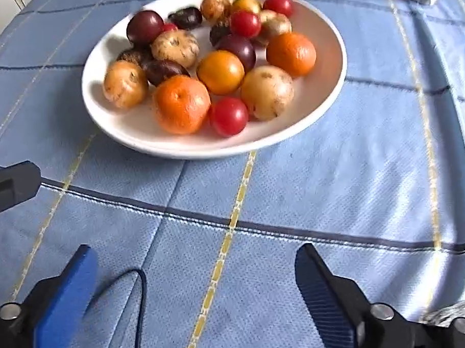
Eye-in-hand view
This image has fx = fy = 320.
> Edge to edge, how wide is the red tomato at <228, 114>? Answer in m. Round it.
Just about 0.03m.
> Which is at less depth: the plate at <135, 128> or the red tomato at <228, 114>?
The red tomato is closer to the camera.
